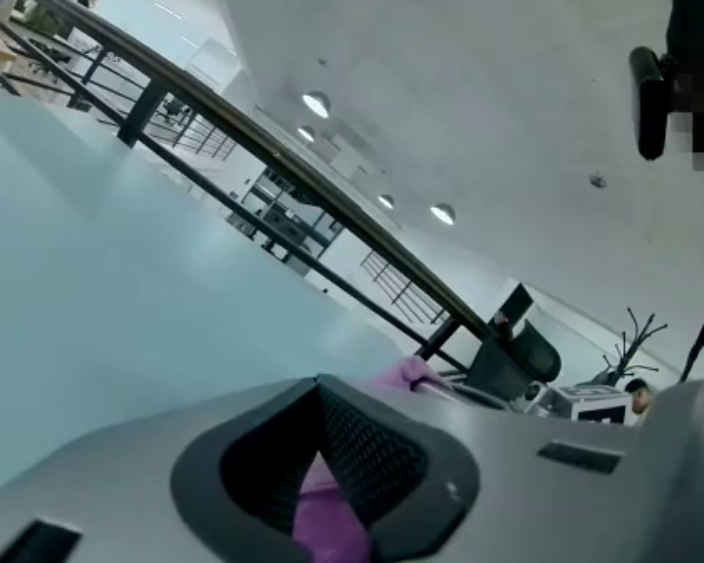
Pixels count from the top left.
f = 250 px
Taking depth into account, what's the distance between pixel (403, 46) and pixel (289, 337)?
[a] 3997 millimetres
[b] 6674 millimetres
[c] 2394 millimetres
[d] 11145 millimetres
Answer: [a] 3997 millimetres
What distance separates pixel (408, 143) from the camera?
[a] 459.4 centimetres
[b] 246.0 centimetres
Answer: [a] 459.4 centimetres
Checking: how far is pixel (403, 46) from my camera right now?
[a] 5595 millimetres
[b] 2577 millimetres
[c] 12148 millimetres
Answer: [b] 2577 millimetres
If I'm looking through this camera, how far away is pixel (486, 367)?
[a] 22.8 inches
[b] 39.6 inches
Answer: [b] 39.6 inches
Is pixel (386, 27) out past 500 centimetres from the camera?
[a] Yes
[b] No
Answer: [b] No
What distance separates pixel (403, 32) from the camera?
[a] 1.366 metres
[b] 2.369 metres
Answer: [b] 2.369 metres
